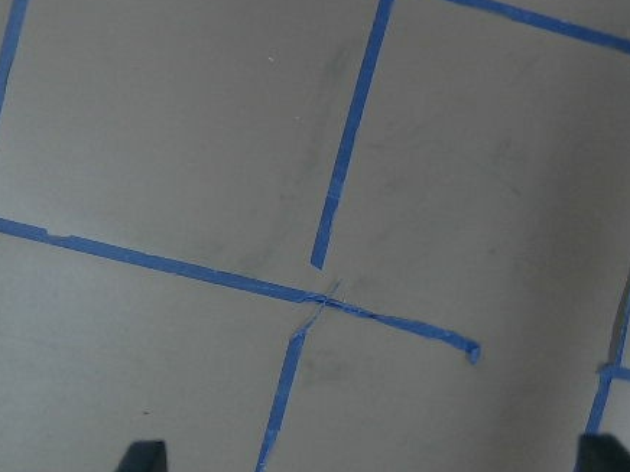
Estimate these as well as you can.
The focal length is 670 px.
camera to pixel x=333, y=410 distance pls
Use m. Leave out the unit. 0.507
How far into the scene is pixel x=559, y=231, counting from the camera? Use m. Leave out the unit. 0.502
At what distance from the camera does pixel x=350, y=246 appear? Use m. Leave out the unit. 0.491
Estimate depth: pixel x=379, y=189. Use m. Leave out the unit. 0.487
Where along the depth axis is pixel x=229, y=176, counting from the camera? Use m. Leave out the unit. 0.478
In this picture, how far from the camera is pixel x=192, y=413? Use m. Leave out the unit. 0.499
